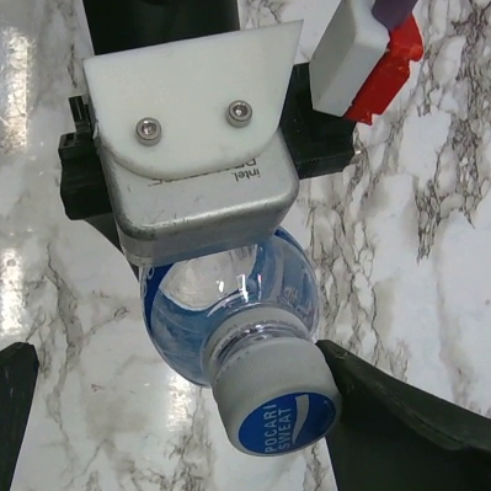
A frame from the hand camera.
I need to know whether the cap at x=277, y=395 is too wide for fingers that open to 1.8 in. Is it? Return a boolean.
false
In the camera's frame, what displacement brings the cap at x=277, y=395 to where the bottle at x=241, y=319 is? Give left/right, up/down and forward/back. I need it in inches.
left: 0.2 / up: 0.7 / forward: 0.9
